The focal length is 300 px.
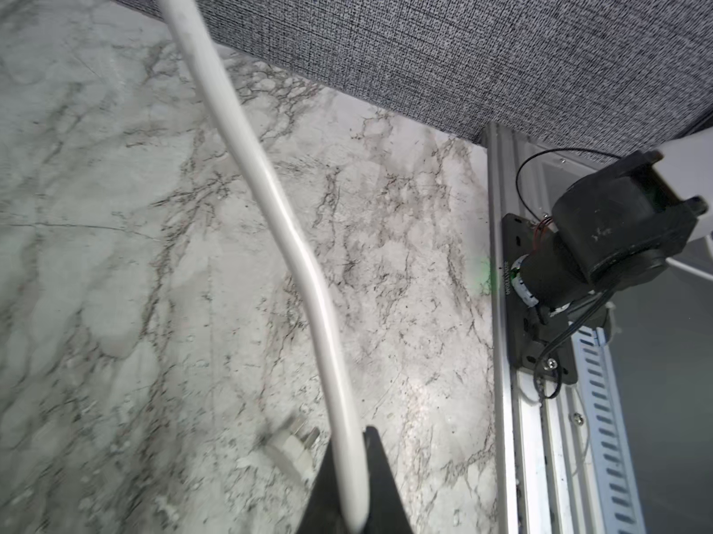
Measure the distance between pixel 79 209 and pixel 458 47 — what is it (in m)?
0.514

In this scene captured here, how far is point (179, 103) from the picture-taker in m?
0.359

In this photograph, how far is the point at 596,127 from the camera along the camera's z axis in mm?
506

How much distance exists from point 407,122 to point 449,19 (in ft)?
0.448

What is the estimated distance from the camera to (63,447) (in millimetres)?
185

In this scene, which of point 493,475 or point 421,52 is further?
point 421,52

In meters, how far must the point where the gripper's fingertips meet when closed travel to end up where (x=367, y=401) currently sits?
0.163

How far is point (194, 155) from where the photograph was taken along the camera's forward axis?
1.072 feet

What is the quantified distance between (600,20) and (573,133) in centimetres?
15.3

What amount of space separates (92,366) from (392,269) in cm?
26.4

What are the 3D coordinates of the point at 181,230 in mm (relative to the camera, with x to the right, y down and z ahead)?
(-166, -32, 280)

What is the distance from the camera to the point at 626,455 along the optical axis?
28.4cm

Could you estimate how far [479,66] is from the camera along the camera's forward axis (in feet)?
1.543

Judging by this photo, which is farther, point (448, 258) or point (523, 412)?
point (448, 258)

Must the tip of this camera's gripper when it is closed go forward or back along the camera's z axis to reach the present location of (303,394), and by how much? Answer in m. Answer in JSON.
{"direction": "forward", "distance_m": 0.143}

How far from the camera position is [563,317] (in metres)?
0.333

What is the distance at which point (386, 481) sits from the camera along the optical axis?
0.070 m

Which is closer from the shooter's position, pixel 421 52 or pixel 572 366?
pixel 572 366

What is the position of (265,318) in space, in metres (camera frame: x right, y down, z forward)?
(-0.079, 0.043, 0.260)

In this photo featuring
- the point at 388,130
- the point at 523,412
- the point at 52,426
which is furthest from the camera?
the point at 388,130

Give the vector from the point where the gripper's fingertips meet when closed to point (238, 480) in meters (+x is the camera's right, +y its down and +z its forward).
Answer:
(-0.079, 0.085, 0.106)

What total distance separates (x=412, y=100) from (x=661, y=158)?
1.243 ft

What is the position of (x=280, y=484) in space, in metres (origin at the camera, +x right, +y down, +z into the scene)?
(-0.053, 0.143, 0.205)

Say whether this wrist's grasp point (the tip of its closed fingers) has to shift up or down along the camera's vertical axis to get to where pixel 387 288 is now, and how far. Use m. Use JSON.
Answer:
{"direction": "up", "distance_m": 0.031}

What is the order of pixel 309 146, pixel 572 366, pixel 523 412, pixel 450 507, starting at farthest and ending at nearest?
pixel 309 146
pixel 572 366
pixel 523 412
pixel 450 507

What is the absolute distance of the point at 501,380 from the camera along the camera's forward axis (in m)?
0.290

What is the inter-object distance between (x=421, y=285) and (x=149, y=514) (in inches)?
10.77
